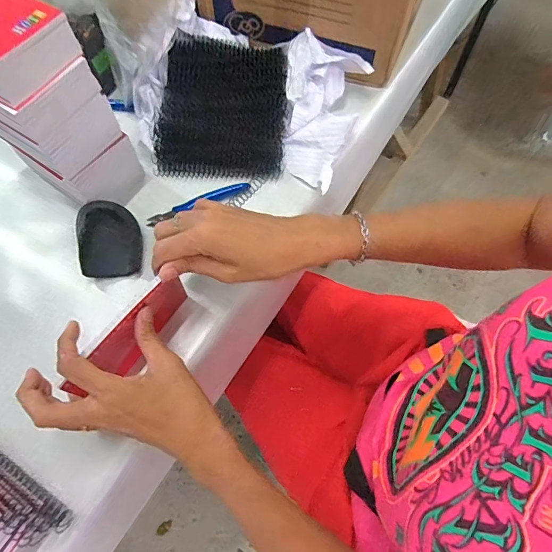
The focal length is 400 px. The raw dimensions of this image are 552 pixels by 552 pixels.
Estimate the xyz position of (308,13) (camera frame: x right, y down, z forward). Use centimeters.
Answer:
(4.0, -32.4, 49.4)

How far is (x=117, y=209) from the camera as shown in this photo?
0.44 meters

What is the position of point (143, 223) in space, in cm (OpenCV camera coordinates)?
(-15.4, -6.2, 46.6)

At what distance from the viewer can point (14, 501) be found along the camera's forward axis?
0.982 ft

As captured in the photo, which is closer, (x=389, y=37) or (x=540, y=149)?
(x=389, y=37)

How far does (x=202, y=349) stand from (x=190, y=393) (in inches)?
3.54

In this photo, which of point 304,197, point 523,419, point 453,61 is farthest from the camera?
point 453,61

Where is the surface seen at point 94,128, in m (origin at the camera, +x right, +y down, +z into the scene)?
(-0.179, -0.146, 0.397)

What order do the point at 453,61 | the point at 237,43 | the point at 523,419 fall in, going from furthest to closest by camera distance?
the point at 453,61
the point at 237,43
the point at 523,419

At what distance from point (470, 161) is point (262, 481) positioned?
1398 mm

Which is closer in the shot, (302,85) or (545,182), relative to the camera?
(302,85)

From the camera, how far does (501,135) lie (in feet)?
4.72

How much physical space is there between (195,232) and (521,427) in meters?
0.26

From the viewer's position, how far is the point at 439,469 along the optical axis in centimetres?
25.8

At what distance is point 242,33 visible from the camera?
21.75 inches

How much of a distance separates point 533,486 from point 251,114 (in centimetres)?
46.6

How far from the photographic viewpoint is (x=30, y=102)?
0.33m

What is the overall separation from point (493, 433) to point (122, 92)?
55.5 centimetres

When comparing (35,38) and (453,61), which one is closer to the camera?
(35,38)

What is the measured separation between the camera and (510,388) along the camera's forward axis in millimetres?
254

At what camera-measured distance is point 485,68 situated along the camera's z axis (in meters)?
1.66

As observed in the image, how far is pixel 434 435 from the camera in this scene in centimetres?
28.6

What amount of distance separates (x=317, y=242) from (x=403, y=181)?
112.4 cm
